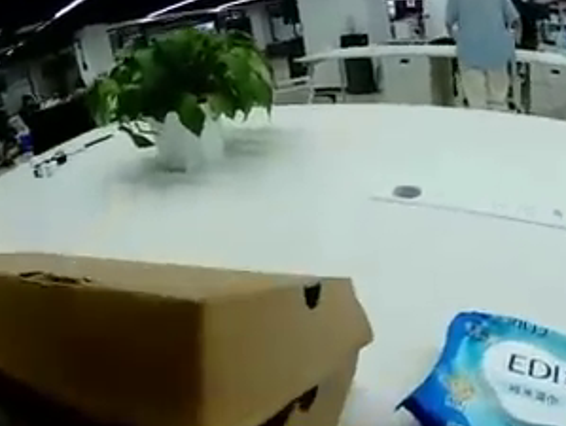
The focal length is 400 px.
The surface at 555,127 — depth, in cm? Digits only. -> 76.2
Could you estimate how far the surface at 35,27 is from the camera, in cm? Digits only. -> 474.0
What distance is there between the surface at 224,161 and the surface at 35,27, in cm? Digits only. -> 601.0
